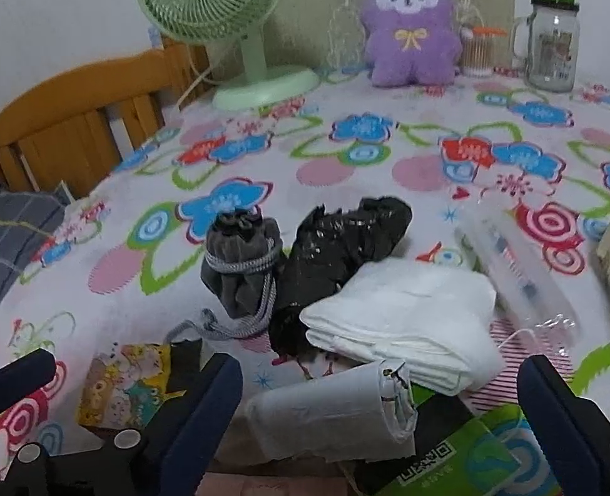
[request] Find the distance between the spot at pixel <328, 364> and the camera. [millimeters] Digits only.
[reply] 187
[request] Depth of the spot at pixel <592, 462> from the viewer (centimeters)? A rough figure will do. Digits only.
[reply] 5
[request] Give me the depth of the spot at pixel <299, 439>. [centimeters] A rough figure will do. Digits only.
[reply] 12
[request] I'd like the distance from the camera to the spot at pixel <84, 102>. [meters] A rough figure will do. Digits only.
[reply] 0.74
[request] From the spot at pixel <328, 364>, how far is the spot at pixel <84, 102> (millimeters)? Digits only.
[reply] 865
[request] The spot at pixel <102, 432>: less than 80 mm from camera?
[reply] no
